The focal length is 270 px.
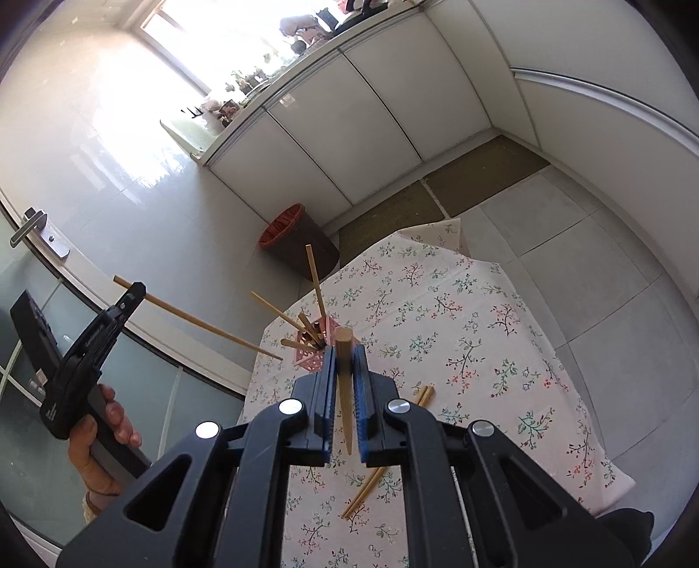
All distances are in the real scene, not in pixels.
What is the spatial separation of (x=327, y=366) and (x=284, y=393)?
1.617 ft

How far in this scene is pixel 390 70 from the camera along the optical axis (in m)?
0.81

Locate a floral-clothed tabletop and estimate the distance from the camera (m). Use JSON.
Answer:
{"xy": [458, 332], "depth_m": 0.380}

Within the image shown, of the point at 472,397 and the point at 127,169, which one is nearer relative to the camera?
the point at 472,397

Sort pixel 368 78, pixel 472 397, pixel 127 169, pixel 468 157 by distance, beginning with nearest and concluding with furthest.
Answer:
1. pixel 472 397
2. pixel 127 169
3. pixel 368 78
4. pixel 468 157

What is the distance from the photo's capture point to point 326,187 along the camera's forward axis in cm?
120.7

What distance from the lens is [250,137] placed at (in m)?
1.00

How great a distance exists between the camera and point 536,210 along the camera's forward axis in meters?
0.68

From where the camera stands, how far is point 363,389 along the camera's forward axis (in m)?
0.09

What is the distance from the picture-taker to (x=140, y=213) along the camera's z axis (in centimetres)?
68.9

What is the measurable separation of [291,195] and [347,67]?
26.16 inches

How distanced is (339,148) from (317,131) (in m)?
0.12

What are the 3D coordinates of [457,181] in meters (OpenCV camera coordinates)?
(0.483, -0.461, 1.020)

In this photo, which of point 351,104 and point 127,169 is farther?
point 351,104

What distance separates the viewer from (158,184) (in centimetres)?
79.7

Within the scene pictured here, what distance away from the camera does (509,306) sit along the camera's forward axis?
1.147 ft

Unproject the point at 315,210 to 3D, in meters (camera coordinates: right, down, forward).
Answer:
(-0.148, -0.391, 1.298)
